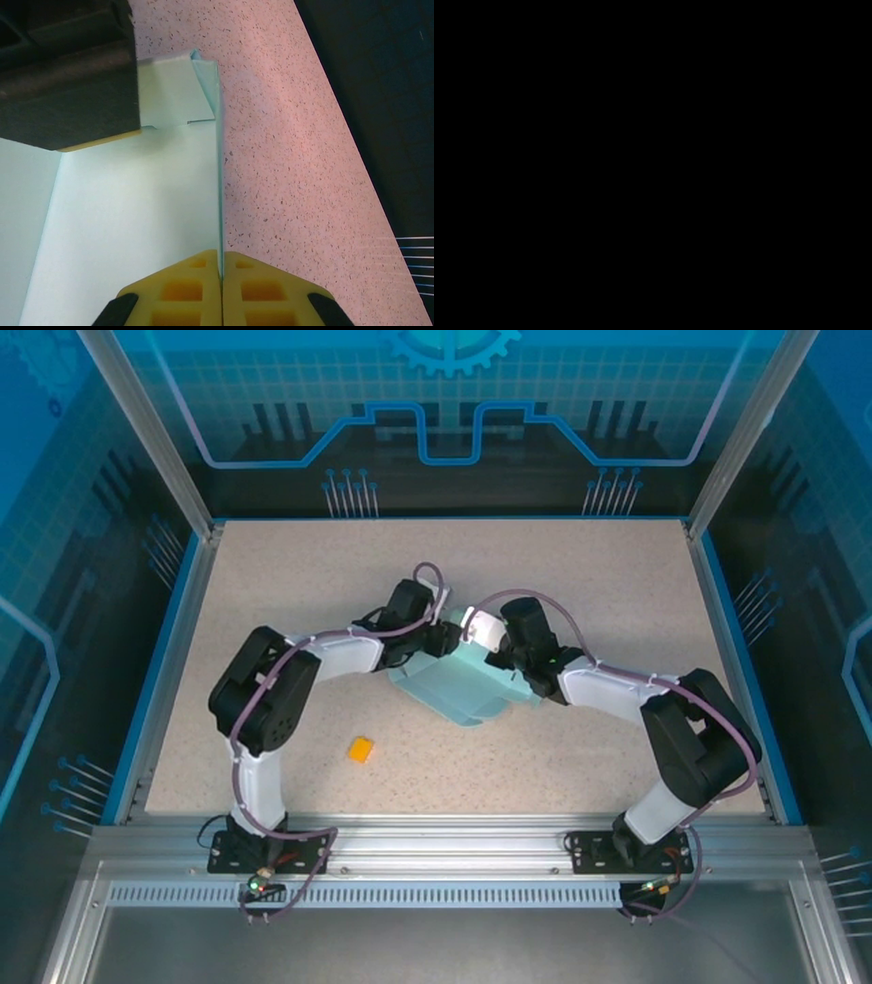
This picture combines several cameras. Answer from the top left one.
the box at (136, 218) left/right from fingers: 53 millimeters left
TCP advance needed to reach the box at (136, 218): 66 millimeters
